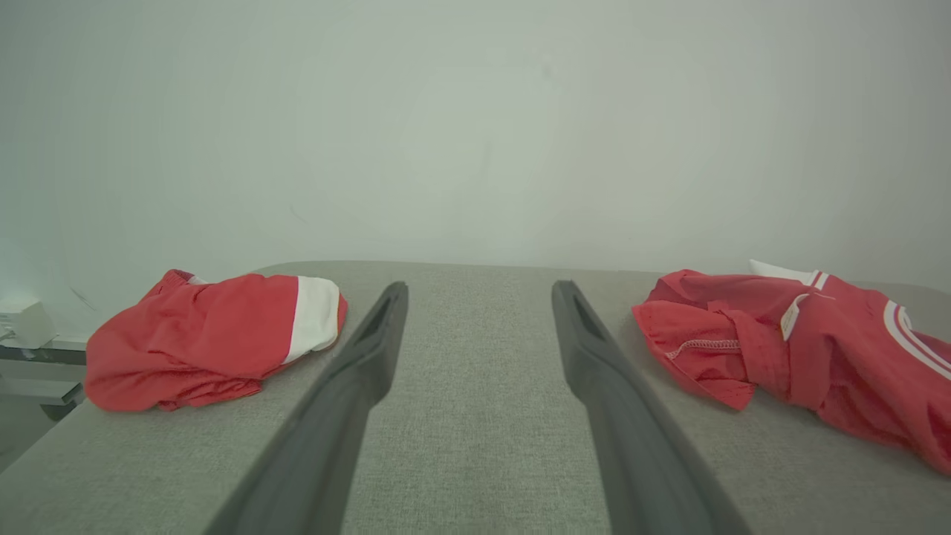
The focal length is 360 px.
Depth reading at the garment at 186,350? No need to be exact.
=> 10 inches
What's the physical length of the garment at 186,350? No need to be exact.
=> 8 inches
